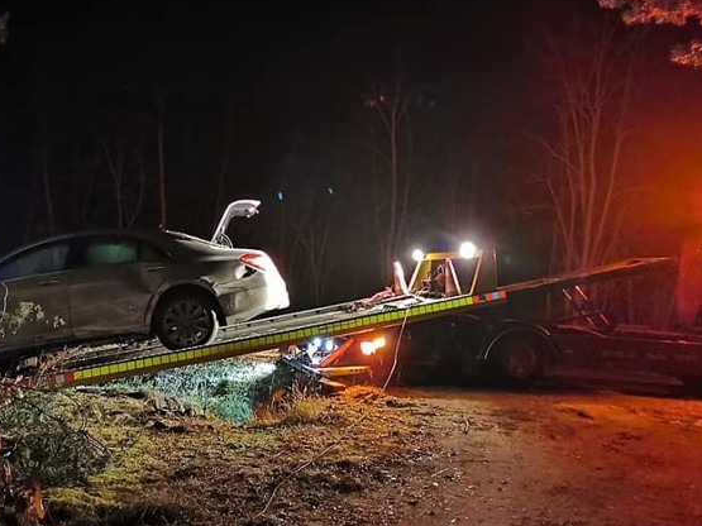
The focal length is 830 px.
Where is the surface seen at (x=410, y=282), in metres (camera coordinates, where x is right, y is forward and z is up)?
(0.88, 12.24, -0.29)

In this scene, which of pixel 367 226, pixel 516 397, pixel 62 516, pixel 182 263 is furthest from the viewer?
pixel 367 226

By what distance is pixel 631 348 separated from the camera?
1259cm

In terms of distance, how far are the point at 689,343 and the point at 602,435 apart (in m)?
4.37

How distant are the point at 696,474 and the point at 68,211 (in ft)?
111

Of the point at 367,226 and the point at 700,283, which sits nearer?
the point at 700,283

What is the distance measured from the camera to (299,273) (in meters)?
36.0

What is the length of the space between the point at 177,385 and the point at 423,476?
477 centimetres

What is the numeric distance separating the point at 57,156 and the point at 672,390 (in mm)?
30949

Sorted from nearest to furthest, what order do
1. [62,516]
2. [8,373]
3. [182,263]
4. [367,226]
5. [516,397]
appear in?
[62,516] < [8,373] < [182,263] < [516,397] < [367,226]

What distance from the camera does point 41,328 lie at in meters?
8.64

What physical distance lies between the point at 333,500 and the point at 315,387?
13.6 feet

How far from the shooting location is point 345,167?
34.3 m

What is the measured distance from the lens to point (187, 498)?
5890 mm

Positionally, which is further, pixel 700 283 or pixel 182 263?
pixel 700 283

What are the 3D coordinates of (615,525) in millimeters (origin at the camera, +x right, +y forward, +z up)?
(1856, 5837, -1840)

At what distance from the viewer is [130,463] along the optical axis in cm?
685

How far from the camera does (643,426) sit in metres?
9.13

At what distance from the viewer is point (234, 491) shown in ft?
20.2

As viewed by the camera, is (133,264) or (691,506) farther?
(133,264)

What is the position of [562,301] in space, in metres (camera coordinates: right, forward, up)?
(4.36, 17.01, -0.79)

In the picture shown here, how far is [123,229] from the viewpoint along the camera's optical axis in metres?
8.99

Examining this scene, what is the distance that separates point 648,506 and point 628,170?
1935 cm
